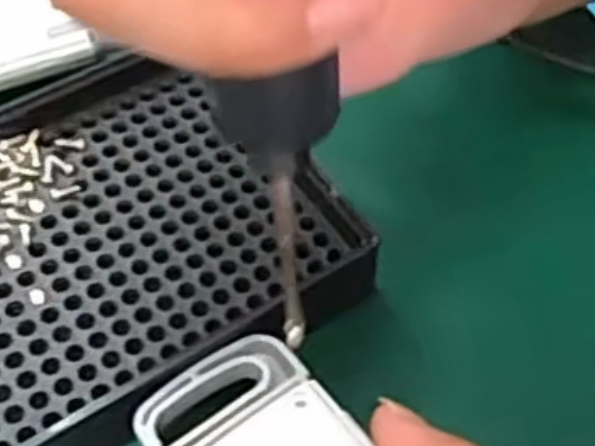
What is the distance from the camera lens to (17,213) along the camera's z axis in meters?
0.252

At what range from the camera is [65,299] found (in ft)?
0.783

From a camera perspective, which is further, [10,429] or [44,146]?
[44,146]

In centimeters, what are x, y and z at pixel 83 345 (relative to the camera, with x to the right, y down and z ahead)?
(-5.0, 2.9, 23.2)

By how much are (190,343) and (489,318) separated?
0.254ft

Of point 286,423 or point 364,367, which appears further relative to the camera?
point 364,367

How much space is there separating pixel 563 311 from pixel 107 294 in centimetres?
11.7

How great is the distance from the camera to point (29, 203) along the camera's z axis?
0.254 metres

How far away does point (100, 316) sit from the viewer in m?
0.237

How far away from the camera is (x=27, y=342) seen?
0.761 feet

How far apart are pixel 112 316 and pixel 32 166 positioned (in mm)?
50

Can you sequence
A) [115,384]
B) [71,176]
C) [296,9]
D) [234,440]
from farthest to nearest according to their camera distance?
[71,176] > [115,384] > [234,440] > [296,9]

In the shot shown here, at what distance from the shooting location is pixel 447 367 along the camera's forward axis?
0.792 feet

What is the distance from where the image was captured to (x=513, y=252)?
0.265 meters

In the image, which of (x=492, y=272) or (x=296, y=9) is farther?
(x=492, y=272)

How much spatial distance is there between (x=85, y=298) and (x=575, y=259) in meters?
0.131

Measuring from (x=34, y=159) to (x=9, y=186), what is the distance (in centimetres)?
1.1

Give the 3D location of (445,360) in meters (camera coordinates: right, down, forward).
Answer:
(0.037, 0.034, 0.243)

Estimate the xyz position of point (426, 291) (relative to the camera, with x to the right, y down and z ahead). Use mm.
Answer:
(34, 18, 256)

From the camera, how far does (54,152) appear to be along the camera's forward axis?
0.861ft

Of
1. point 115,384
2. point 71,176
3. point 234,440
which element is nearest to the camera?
point 234,440

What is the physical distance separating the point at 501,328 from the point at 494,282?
0.014 meters

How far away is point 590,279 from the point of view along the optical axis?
0.263 m
